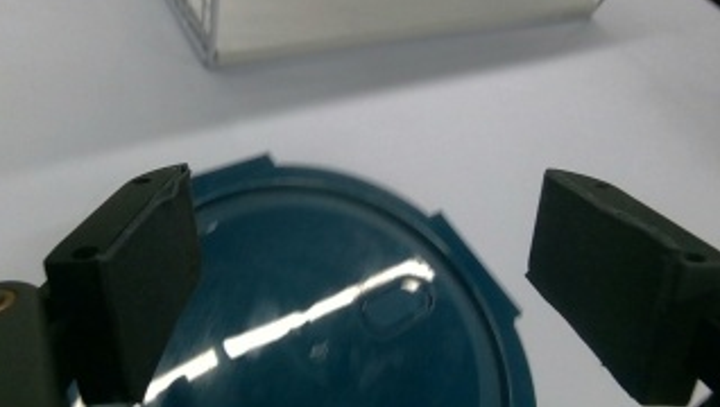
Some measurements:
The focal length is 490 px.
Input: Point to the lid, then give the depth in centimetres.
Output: (329, 358), 15 centimetres
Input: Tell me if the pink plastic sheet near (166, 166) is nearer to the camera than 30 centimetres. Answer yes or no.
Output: No pink plastic sheet in view
